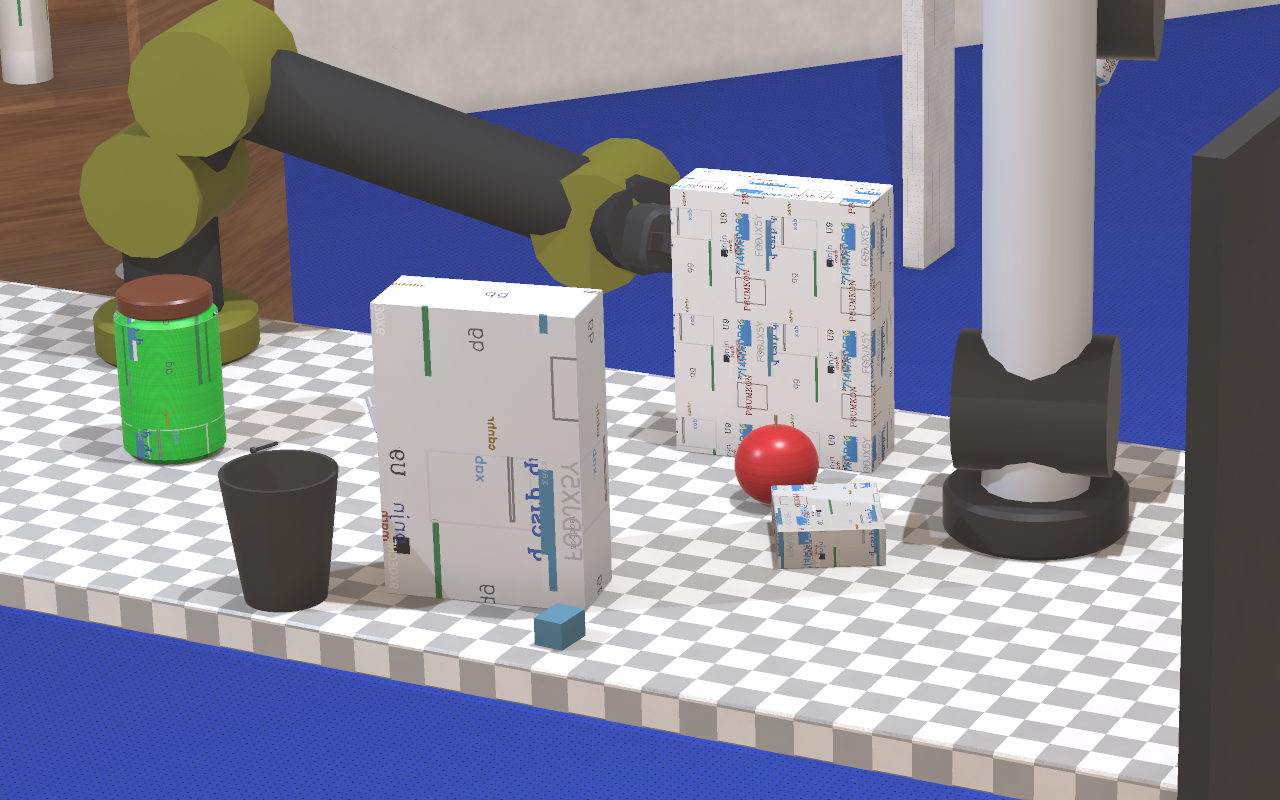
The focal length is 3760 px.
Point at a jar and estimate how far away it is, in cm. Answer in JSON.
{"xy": [169, 369], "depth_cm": 286.7}
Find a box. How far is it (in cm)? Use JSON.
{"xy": [492, 441], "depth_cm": 257.8}
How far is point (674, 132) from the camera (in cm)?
639.1
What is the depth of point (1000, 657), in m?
2.511
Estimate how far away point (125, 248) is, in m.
3.080
